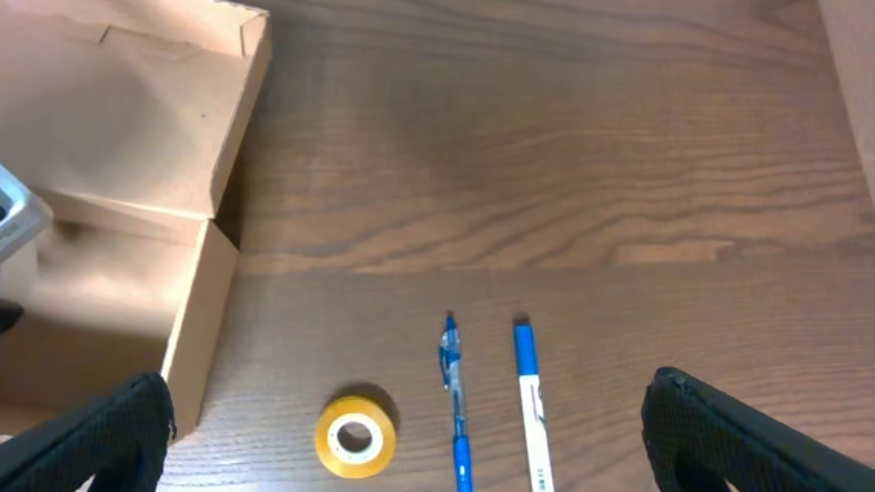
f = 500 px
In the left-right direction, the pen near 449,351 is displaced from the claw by 3 cm to the right.
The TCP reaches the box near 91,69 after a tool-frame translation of 21 cm to the left, 3 cm up and 26 cm forward.
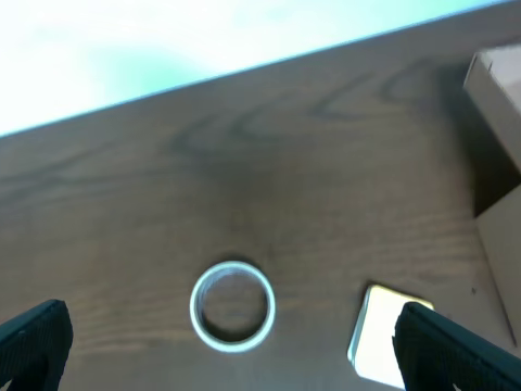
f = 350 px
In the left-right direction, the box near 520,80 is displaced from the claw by 31 cm to the right.
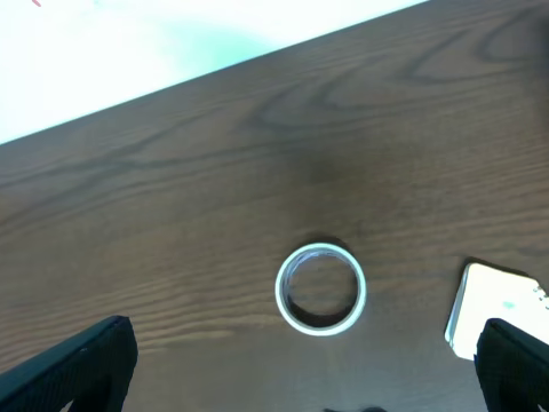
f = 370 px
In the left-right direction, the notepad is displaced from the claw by 18 cm to the right.
